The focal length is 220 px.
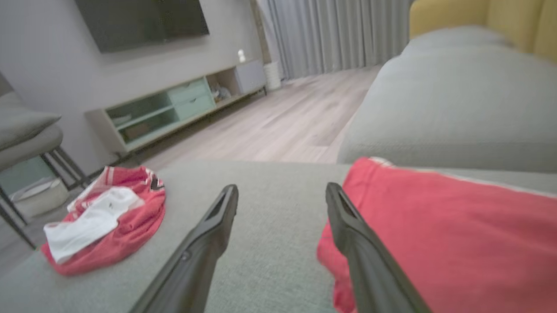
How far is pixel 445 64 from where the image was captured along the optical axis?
0.745 metres

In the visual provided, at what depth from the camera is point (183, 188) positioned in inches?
15.67

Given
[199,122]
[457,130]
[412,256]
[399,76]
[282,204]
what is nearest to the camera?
[412,256]

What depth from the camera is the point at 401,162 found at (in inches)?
16.92

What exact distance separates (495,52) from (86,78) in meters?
2.552

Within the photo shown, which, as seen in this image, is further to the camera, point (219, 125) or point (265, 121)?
point (219, 125)

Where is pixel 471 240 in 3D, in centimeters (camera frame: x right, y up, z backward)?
(11.0, -4.8, -11.7)

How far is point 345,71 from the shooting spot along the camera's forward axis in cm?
331.2

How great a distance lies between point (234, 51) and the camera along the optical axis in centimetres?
305.2

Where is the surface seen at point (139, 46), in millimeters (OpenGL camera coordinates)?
(-1262, 998, -2011)

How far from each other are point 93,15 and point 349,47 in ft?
9.857

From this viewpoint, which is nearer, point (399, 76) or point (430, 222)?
point (430, 222)

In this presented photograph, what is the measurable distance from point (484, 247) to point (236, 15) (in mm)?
3611

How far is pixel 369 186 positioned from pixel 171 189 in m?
0.366

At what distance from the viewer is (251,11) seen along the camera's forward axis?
3.119 meters

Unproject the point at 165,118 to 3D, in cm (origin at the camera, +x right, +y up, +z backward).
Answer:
(-111.7, 37.5, -217.2)

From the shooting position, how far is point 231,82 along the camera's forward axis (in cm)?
273.0

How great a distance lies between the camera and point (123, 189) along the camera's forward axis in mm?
351

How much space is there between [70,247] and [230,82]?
2689mm

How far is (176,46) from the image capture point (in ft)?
7.835

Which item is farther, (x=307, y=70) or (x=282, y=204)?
(x=307, y=70)

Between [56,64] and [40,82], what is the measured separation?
0.575ft

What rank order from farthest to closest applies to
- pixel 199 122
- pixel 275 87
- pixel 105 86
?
pixel 275 87 → pixel 199 122 → pixel 105 86
